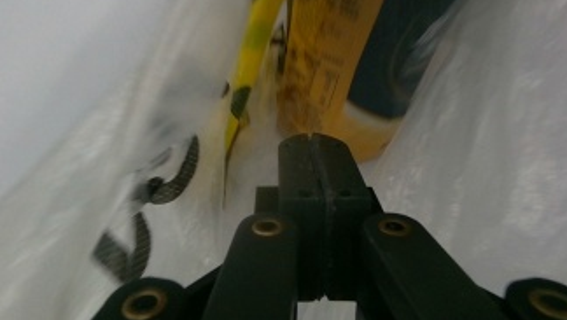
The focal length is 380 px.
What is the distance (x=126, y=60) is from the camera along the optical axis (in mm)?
190

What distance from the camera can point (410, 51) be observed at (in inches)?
3.49

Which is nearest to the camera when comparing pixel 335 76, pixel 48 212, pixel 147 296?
pixel 147 296

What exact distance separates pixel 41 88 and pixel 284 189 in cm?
16.2

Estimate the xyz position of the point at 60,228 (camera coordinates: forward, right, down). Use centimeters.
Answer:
(16.1, -9.6, 2.9)

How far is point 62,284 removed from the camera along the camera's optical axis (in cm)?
15.0

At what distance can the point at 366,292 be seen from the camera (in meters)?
0.074

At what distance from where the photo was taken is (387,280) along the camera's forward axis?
2.42 inches

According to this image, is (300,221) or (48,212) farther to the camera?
(48,212)

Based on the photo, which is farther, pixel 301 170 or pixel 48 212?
pixel 48 212

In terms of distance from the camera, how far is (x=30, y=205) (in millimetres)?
163

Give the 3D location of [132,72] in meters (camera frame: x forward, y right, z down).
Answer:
(0.188, -0.077, -0.044)

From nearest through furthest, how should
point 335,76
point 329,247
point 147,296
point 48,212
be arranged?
point 147,296
point 329,247
point 335,76
point 48,212

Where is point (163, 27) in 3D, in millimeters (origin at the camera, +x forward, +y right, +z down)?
(198, -64, -71)

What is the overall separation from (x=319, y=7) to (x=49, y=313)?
148 millimetres

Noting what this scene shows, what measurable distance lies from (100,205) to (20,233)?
0.114 feet

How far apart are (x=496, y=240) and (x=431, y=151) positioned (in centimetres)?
4.6

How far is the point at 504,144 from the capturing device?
176 millimetres

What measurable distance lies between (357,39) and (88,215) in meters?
0.133

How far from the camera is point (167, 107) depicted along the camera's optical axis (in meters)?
0.178

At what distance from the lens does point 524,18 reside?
20.7 centimetres

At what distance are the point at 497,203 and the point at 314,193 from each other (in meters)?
0.124
